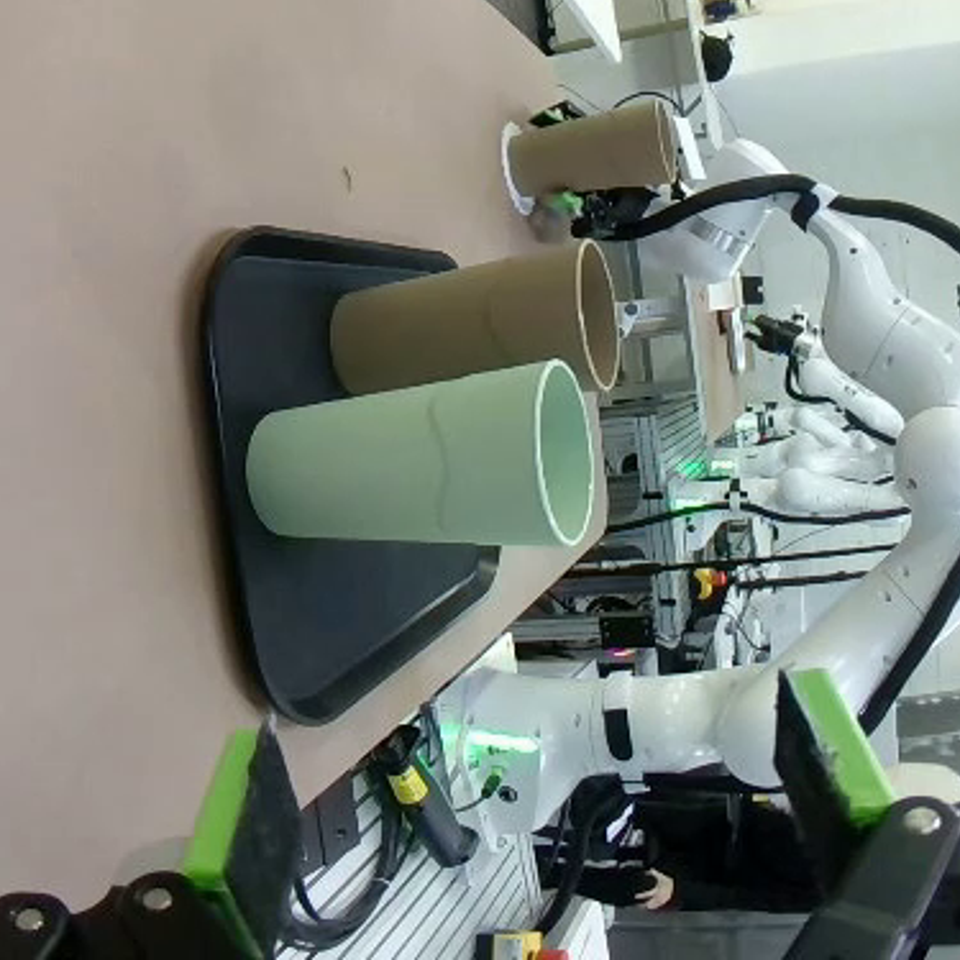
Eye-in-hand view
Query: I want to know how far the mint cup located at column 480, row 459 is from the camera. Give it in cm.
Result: 38.6 centimeters
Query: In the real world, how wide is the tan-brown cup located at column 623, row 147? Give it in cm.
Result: 7.1 centimeters
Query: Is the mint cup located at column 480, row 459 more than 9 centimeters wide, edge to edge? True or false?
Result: False
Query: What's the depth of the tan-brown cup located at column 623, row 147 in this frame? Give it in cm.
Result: 91.0 centimeters
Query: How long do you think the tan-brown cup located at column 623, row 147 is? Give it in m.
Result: 0.173 meters
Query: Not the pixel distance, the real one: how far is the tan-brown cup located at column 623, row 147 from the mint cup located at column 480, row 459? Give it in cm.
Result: 59.3 centimeters
